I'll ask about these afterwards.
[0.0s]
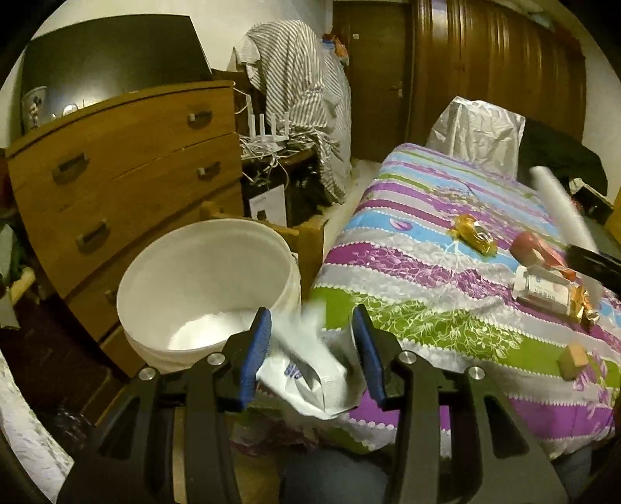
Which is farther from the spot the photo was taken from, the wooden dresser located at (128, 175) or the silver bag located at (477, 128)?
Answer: silver bag
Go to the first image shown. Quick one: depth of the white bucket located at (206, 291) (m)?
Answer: 0.407
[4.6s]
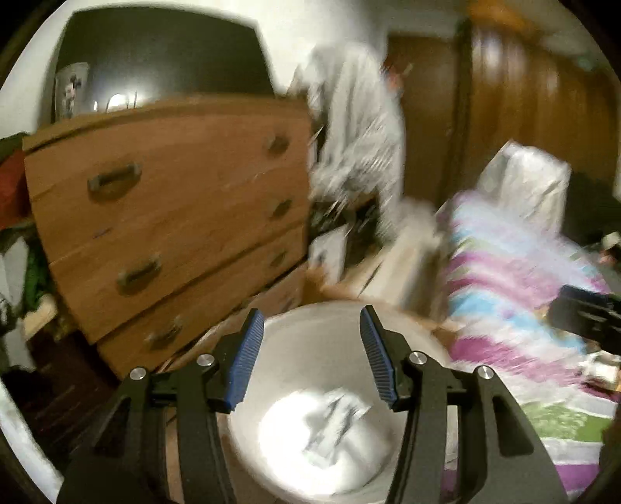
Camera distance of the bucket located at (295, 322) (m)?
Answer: 0.306
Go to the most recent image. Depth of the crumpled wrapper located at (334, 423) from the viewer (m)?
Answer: 0.291
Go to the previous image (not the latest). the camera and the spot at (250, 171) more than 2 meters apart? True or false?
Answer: False.
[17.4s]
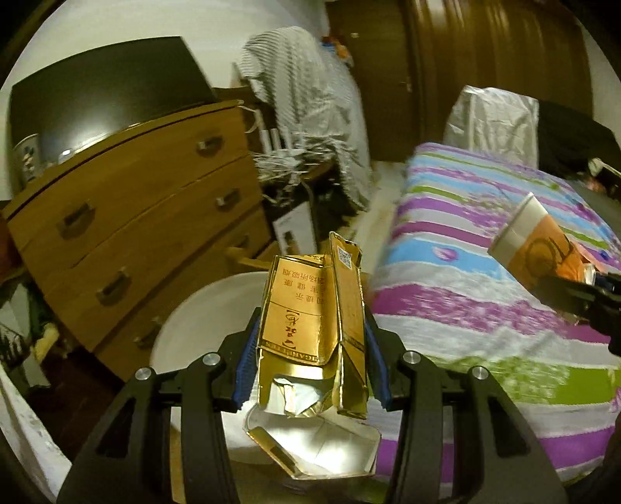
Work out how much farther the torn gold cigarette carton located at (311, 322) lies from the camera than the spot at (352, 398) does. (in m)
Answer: 0.026
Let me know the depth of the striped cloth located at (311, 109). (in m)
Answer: 1.164
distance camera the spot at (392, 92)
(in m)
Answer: 1.994
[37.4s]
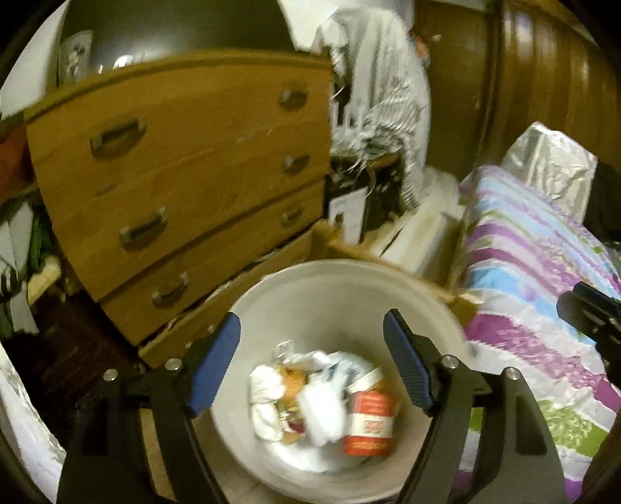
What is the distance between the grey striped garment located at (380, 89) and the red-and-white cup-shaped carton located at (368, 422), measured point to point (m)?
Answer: 1.385
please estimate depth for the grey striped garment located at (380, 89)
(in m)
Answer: 1.013
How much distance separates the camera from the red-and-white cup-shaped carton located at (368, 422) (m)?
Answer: 0.237
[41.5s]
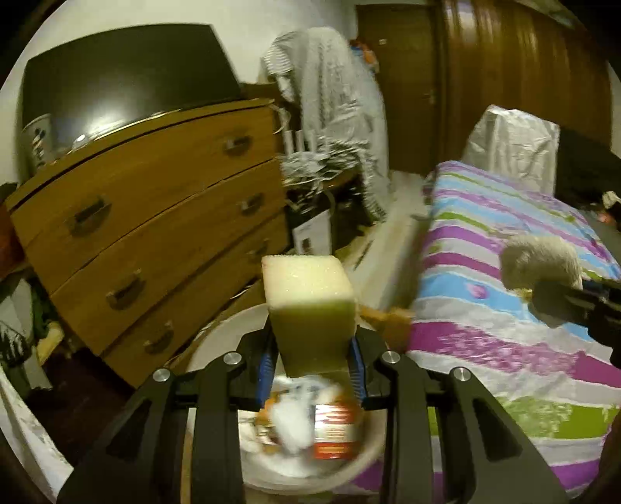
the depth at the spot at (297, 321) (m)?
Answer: 0.082
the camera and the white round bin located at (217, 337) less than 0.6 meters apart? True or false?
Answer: True.
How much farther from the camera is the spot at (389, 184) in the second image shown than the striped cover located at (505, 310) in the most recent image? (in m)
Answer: 1.082
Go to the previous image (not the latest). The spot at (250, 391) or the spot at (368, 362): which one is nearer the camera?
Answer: spot at (250, 391)
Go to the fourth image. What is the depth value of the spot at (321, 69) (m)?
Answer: 0.539
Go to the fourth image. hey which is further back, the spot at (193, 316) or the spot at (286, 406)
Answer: spot at (193, 316)
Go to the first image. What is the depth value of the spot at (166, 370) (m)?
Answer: 0.187
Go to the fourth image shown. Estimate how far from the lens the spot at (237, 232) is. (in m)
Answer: 0.599
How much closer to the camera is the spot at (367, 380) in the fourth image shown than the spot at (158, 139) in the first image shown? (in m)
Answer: 0.210
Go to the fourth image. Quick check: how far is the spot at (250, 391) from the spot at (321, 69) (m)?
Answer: 0.780
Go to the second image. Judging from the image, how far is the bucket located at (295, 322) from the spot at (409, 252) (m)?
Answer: 1.410
